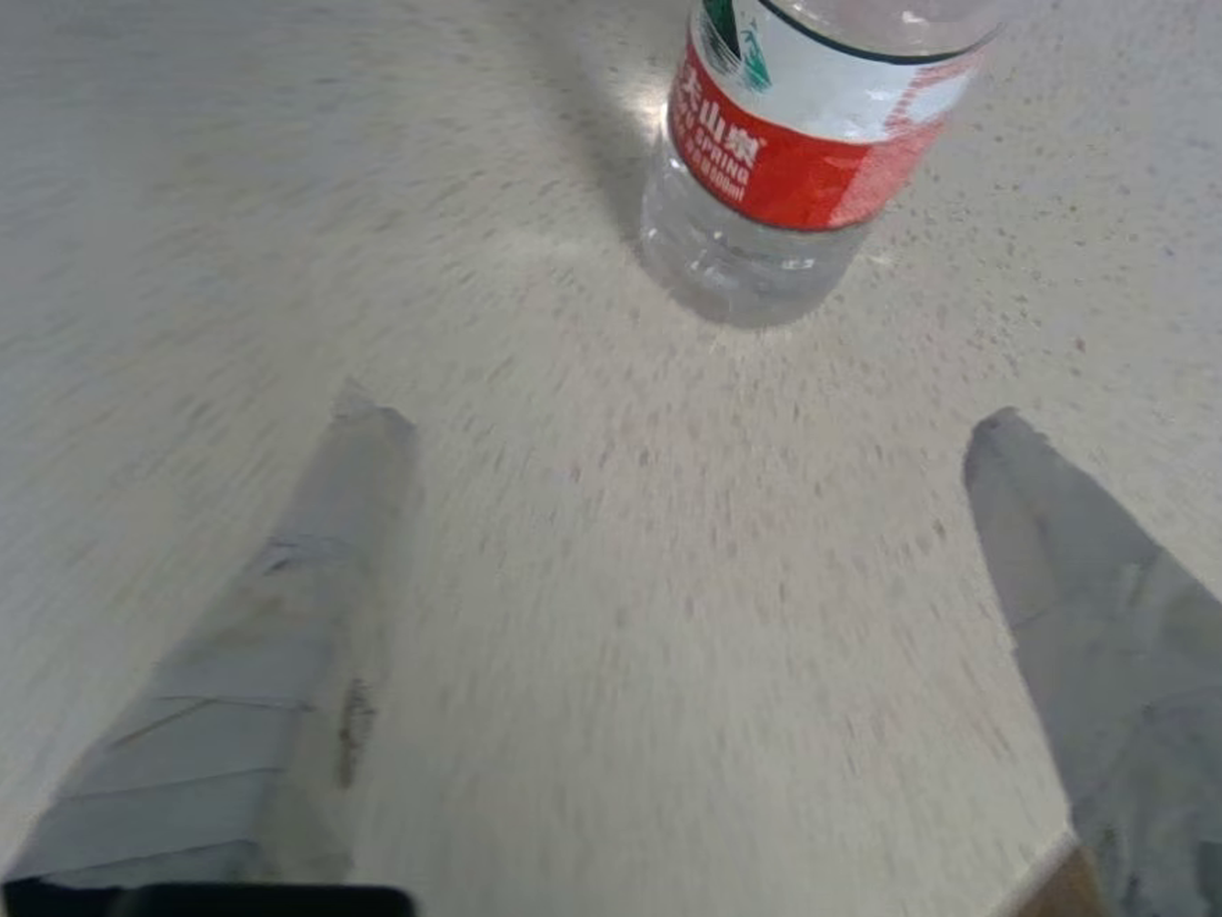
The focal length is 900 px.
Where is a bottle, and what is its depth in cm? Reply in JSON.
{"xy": [819, 81], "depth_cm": 16.9}
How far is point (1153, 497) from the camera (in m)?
0.276
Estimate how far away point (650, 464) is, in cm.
26.1
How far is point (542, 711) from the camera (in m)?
0.241
